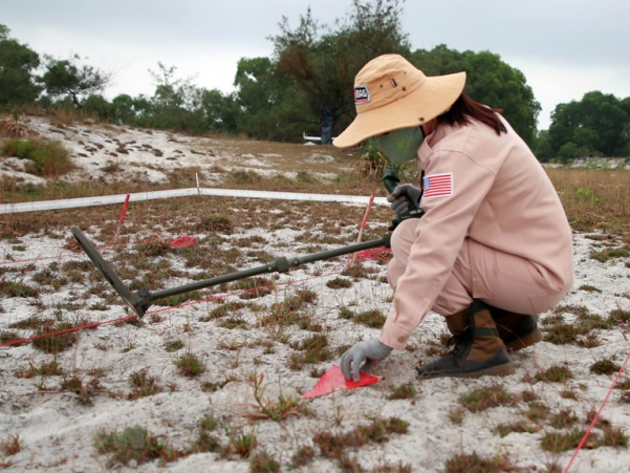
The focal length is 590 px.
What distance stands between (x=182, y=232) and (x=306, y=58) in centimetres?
1791

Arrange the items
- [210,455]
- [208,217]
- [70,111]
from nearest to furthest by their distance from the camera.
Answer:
[210,455] < [208,217] < [70,111]

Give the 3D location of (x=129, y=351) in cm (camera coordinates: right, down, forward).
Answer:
(-99, 62, 315)

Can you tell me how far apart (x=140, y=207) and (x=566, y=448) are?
659 cm

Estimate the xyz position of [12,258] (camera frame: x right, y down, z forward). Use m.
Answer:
(-2.63, 0.19, 5.10)

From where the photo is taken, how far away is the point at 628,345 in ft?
10.4

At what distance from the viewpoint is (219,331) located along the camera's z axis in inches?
137

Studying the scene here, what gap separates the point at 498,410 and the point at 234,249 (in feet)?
11.8

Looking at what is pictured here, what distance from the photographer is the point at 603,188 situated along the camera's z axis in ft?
31.0

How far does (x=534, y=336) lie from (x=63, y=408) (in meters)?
2.21

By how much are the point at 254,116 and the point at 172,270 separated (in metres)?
31.7

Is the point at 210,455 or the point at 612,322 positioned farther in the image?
the point at 612,322

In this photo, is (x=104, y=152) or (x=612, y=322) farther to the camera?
(x=104, y=152)

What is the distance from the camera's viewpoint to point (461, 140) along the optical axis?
2.39 m

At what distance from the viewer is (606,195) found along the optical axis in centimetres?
861

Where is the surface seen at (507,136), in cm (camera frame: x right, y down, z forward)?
(81, -42, 249)

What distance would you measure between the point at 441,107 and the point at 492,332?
3.42ft

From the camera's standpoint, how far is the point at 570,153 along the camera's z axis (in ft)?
107

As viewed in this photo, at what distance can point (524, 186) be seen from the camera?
8.22 feet

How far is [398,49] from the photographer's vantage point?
2215 centimetres

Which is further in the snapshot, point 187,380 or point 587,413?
point 187,380

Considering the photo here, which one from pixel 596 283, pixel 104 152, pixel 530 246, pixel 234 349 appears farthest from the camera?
pixel 104 152

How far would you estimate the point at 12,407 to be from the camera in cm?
250
